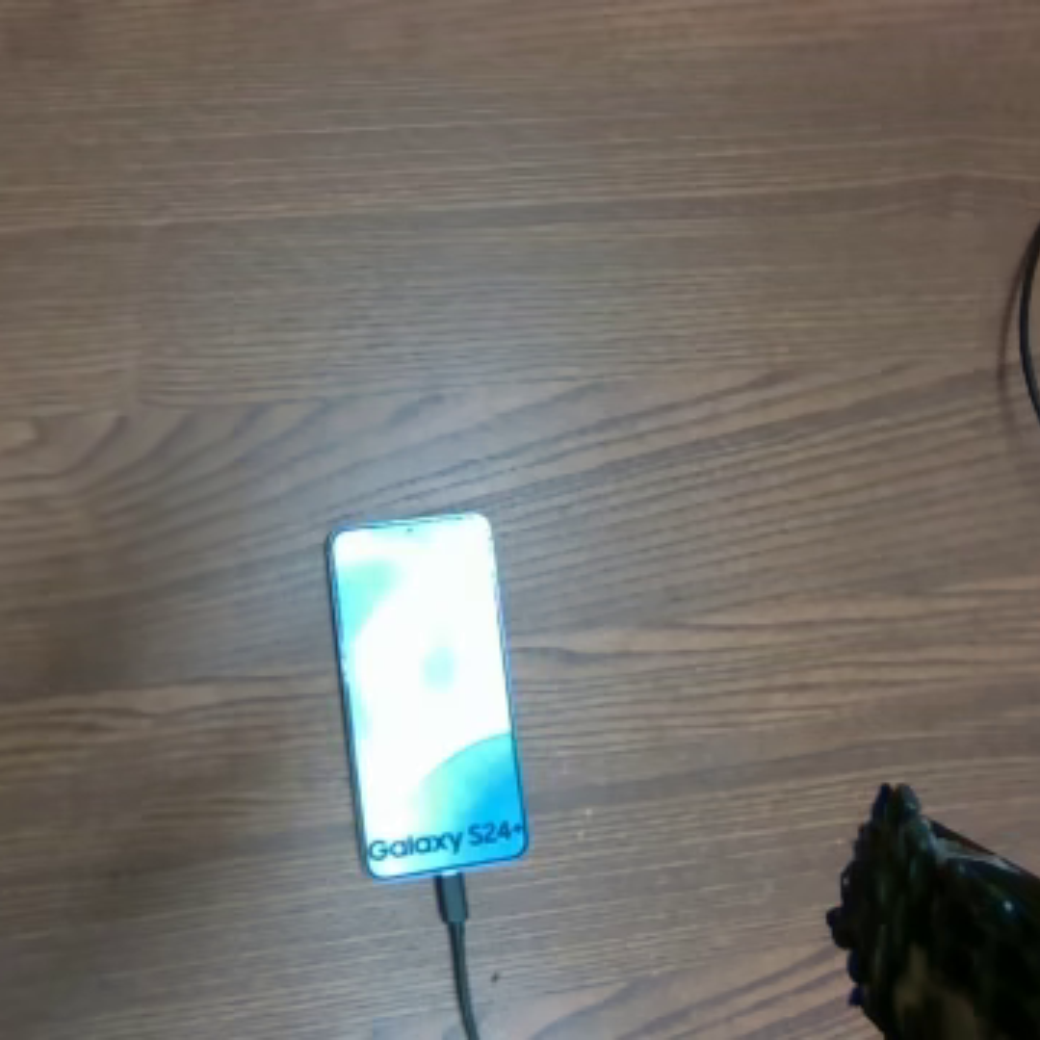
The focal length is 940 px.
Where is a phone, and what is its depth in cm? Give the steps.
Position in the image: (434, 761)
Opposite edges: (406, 520), (447, 870)
Apparent size = √((447 - 406)² + (870 - 520)²) = 352 px
Real size ≈ 15.8 cm
Distance = focal length · real size / apparent size = 940 · 15.8 / 352 = 42.2 cm
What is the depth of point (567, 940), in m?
0.432
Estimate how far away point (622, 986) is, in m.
0.433
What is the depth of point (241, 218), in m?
0.446
